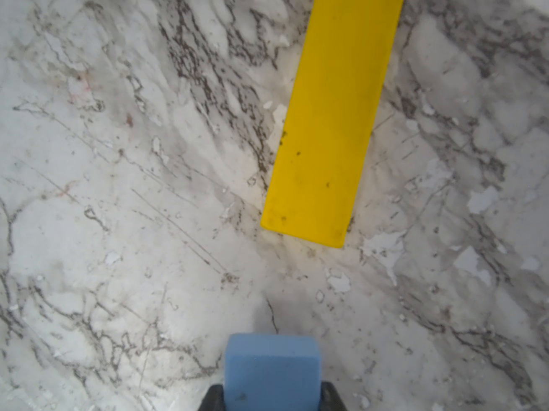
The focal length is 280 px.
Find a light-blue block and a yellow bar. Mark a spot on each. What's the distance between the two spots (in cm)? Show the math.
Light-blue block: at (271, 363), depth ≈ 8.4 cm
Yellow bar: at (352, 21), depth ≈ 9.5 cm
Difference in the image plane ≈ 10.7 cm
Depth difference = 9.5 − 8.4 = 1.1 cm
Distance = √(difference in the image plane² + depth difference²) = √(10.7² + 1.1²) = 10.8 cm
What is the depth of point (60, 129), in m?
0.109
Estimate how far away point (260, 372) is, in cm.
8.4
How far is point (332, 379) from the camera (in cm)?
11.3
